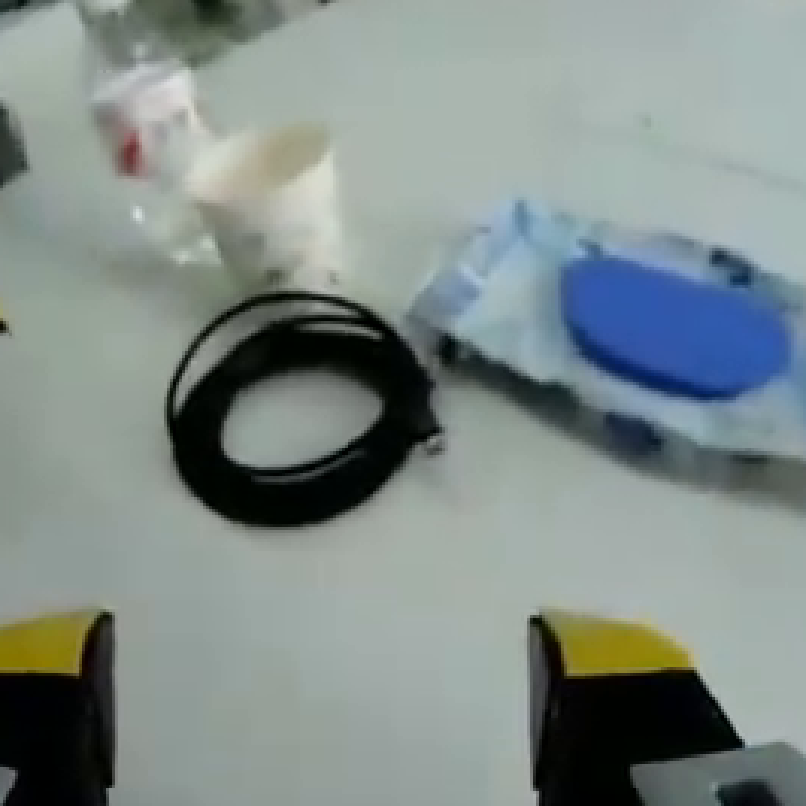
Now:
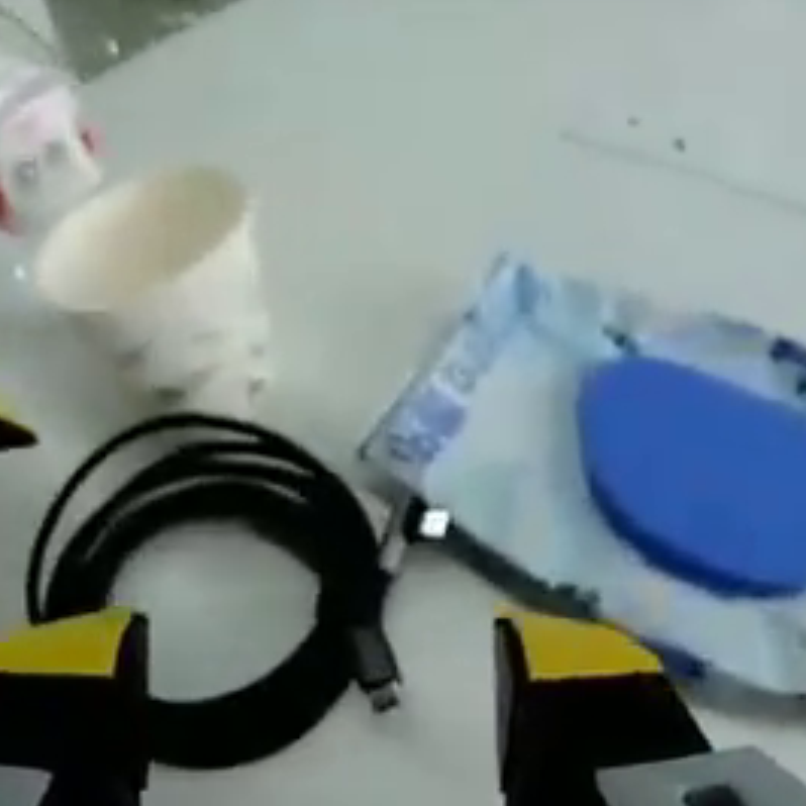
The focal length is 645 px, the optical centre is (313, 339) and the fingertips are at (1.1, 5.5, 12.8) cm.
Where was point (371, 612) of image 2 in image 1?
[421, 399]
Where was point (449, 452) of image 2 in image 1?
[471, 311]
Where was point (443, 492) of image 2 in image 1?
[467, 334]
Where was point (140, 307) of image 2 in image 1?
[260, 205]
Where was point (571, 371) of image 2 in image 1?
[554, 265]
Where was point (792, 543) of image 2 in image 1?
[723, 368]
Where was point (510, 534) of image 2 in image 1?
[515, 355]
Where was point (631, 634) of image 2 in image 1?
[603, 411]
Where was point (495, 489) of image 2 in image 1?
[504, 333]
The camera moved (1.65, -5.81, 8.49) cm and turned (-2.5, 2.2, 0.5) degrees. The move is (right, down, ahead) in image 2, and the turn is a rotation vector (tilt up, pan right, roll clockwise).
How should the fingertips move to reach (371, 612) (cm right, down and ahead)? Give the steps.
In image 1: (421, 399)
Lens distortion: large, but it mostly cancels out here
Without the rotation = (421, 399) rotated by (2.5, -2.2, -0.5) degrees = (396, 370)
Shift in y = 370 - 612 = -242 px
Pixels from centre = 370 - 339 = 31 px
Depth = (focal length * move down - pixels from centre * move ahead) / shift = (645 * (-5.81) - 31 * 8.49) / (-242) = (-3747.45 - 263.19) / (-242) = -4010.64 / (-242) = 16.6 cm
Right of the camera ≈ 1.6 cm
Down from the camera ≈ 7.5 cm
From the fingertips = (right, down, depth) - fingertips = (1.6, 7.5, 16.6) - (1.1, 5.5, 12.8) = (0.5, 2.0, 3.8) cm
Between the fingers? no
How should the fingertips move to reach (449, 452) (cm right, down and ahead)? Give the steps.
In image 1: (471, 311)
Lens distortion: small
Without the rotation = (471, 311) rotated by (2.5, -2.2, -0.5) degrees = (445, 282)
Shift in y = 282 - 452 = -170 px
Pixels from centre = 282 - 339 = -57 px
Depth = (focal length * move down - pixels from centre * move ahead) / shift = (645 * (-5.81) - (-57) * 8.49) / (-170) = (-3747.45 - (-483.93)) / (-170) = -3263.52 / (-170) = 19.2 cm
Right of the camera ≈ 4.2 cm
Down from the camera ≈ 3.5 cm
From the fingertips = (right, down, depth) - fingertips = (4.2, 3.5, 19.2) - (1.1, 5.5, 12.8) = (3.1, -2.0, 6.4) cm
Between the fingers? no
